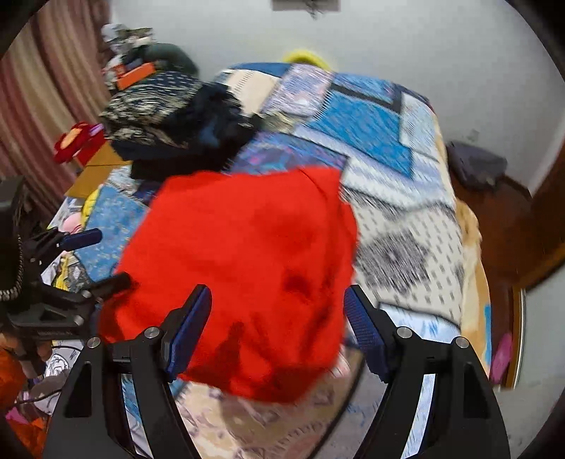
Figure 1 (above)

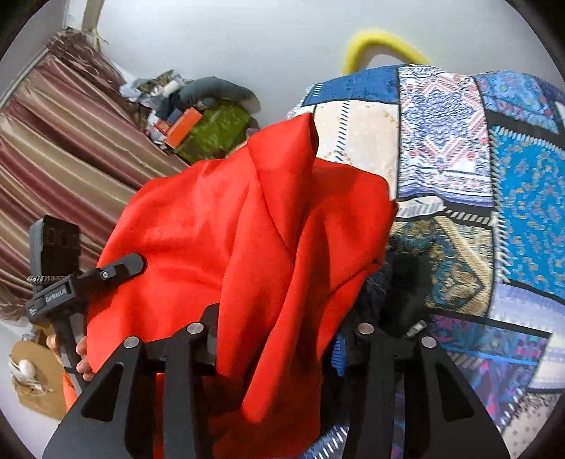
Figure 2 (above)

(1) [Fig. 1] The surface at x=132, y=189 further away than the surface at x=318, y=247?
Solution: yes
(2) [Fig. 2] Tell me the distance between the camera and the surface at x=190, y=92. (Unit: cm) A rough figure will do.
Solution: approx. 103 cm
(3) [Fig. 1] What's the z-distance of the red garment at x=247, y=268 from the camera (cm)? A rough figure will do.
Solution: approx. 18 cm
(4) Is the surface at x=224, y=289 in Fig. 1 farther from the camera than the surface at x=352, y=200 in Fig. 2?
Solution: yes
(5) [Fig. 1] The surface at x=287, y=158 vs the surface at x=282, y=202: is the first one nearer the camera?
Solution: no
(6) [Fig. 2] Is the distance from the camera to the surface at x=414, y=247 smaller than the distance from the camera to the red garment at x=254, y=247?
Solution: no
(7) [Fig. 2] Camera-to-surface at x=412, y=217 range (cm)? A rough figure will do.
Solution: approx. 25 cm
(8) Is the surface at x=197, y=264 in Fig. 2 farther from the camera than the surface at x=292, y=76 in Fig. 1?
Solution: no
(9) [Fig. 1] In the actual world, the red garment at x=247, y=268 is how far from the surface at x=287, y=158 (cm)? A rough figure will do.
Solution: approx. 25 cm
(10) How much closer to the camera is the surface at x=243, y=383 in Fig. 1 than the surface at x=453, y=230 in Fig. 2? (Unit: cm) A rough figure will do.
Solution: 7 cm
